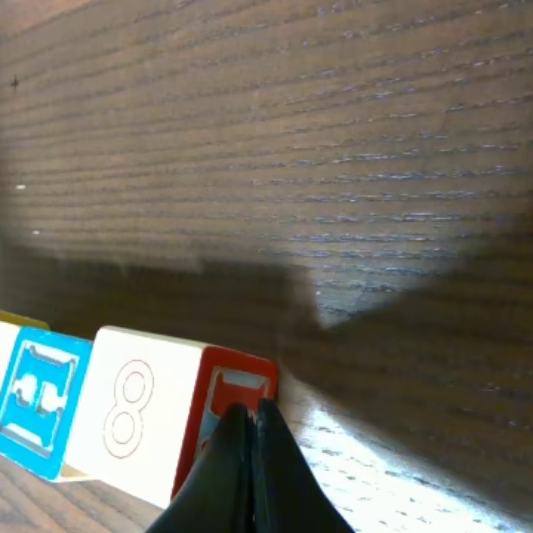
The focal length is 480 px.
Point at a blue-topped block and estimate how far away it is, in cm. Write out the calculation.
Location: (34, 409)
Edges: (22, 465), (54, 333)
Span in pixels = √((54 − 22)² + (465 − 333)²) = 136 px
Actual span ≈ 3.0 cm
Distance = focal length × actual span / span in pixels = 480 × 3.0 / 136 = 10.6 cm
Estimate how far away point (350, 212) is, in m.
0.10
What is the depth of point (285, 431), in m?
0.08
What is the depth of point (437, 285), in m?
0.09
